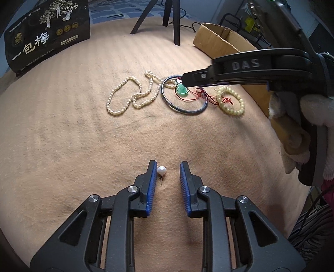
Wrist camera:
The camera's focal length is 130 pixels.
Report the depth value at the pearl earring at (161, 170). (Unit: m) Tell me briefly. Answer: 0.123 m or so.
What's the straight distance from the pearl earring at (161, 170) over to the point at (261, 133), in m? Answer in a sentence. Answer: It's about 0.185 m.
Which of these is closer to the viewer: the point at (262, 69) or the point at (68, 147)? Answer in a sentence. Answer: The point at (262, 69) is closer.
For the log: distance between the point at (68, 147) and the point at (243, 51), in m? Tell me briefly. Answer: Estimated: 0.468 m.
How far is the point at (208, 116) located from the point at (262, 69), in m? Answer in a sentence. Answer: The distance is about 0.115 m.
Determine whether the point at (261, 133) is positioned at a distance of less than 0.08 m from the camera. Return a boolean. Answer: False
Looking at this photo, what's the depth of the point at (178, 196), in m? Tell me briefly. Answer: Roughly 0.119 m.
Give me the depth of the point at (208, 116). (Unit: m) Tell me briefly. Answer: Looks like 0.170 m.
